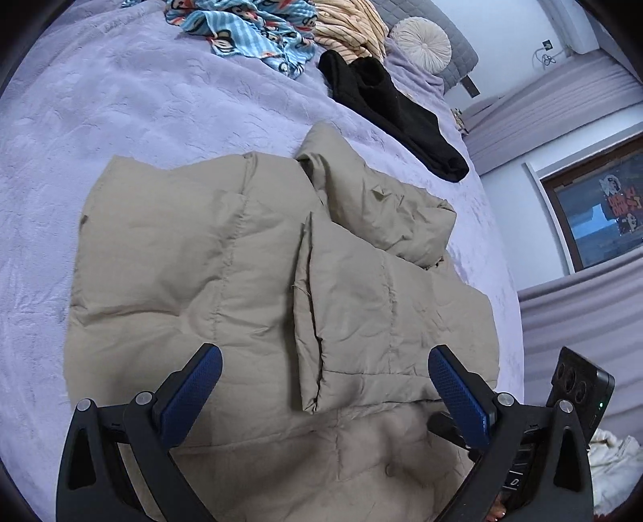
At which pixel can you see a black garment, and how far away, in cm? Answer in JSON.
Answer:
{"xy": [385, 109], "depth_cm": 41.5}

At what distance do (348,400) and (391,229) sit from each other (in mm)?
178

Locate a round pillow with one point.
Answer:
(421, 40)

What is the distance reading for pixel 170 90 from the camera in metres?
0.18

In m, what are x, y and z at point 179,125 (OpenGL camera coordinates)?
(-0.141, 0.145, -0.180)

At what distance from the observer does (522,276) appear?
3.465 ft

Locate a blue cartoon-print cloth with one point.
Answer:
(249, 28)

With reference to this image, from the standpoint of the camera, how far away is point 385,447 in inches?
7.66

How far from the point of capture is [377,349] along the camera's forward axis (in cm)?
18.1

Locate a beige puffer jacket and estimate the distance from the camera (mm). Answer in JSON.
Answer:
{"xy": [225, 266], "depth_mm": 146}

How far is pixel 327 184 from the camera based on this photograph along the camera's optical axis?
0.23 m

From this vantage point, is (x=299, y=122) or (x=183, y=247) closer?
(x=183, y=247)

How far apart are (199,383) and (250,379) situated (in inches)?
2.21

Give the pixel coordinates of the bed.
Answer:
(119, 120)

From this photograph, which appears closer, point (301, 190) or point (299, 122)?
point (301, 190)

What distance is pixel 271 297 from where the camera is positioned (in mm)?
161

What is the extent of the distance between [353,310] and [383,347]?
42mm

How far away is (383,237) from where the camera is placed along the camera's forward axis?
25.0cm

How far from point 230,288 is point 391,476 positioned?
0.24 meters

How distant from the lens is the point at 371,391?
0.17m

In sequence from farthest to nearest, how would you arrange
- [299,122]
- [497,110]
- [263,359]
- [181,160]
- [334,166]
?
[497,110], [299,122], [334,166], [181,160], [263,359]

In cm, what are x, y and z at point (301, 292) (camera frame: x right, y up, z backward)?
(-1.4, -1.2, -16.0)

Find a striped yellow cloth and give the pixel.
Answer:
(349, 28)
